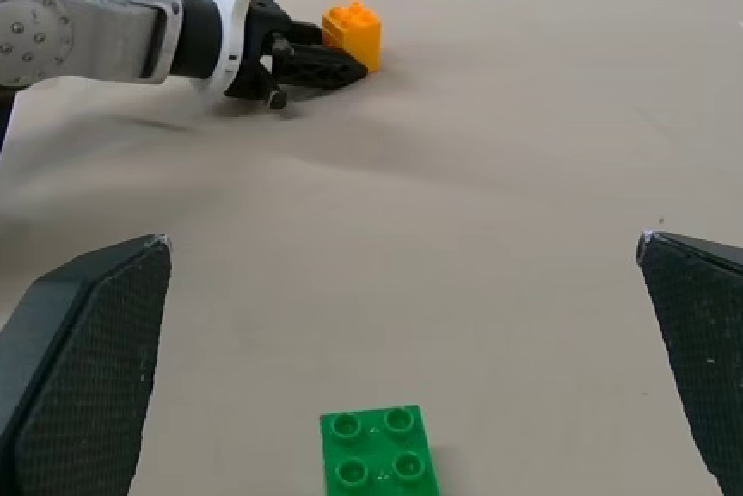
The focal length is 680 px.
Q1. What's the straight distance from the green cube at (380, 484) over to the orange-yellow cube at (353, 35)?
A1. 33.1 centimetres.

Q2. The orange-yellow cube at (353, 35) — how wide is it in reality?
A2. 4.0 centimetres.

